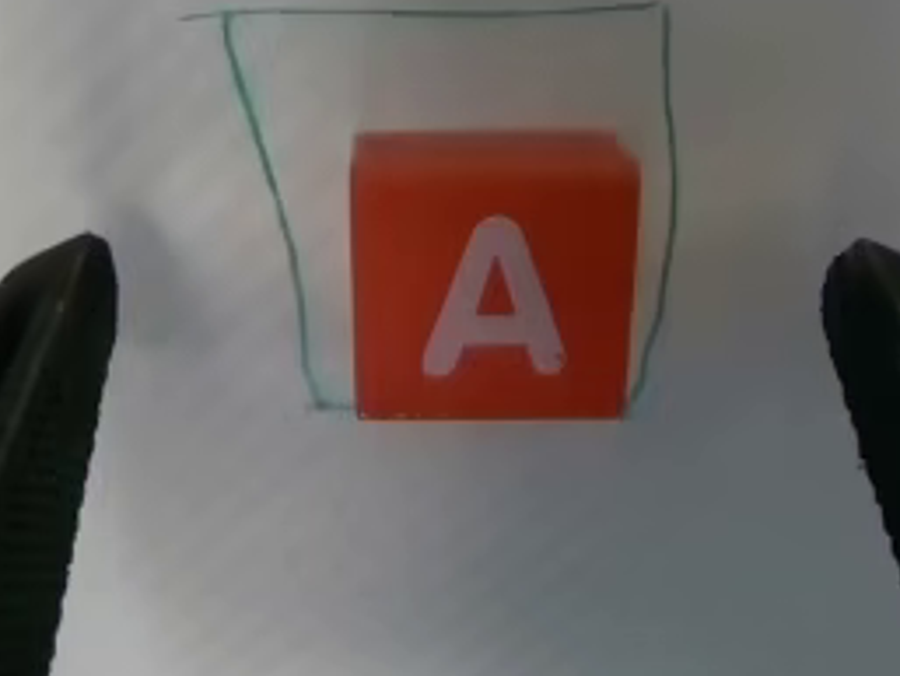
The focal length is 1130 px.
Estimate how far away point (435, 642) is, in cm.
15.3
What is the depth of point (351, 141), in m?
0.128
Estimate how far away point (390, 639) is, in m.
0.153
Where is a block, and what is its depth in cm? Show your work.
Location: (499, 215)
Edge pixels: (355, 274), (635, 274)
Apparent size = 635 - 355 = 280 px
Actual size ≈ 2.9 cm
Depth = focal length × actual size / apparent size = 1130 × 2.9 / 280 = 11.7 cm
